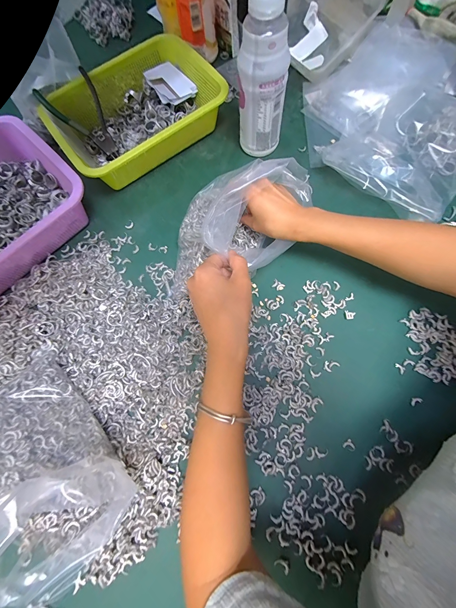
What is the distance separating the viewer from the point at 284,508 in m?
0.308

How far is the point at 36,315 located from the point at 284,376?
0.366m

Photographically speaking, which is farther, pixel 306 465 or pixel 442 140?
pixel 442 140

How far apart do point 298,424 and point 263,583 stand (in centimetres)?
15.4

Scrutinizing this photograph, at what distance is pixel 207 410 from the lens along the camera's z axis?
10.03 inches

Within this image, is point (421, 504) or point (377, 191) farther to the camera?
point (377, 191)

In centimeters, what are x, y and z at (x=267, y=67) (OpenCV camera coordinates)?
(4.9, -29.6, 32.9)

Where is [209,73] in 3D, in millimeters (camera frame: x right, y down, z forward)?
(-30, -374, 426)

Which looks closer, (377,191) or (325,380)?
(325,380)

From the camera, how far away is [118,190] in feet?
1.472

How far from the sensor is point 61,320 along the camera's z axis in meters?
0.386

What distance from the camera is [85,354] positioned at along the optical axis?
1.161 feet

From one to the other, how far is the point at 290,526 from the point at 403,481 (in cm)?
14.1

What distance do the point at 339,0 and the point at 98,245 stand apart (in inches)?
25.26

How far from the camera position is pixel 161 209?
0.440 m

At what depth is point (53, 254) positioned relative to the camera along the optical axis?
421 mm

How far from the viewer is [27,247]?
0.379 meters

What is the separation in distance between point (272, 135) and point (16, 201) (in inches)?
16.51

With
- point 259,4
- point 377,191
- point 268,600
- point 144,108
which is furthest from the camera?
point 144,108

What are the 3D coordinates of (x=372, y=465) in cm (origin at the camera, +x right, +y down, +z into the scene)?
(17.2, 19.2, 31.3)

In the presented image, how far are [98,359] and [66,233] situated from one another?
0.685 ft

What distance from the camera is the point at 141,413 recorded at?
0.342 meters

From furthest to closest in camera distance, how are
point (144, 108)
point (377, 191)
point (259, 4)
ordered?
point (144, 108) > point (377, 191) > point (259, 4)
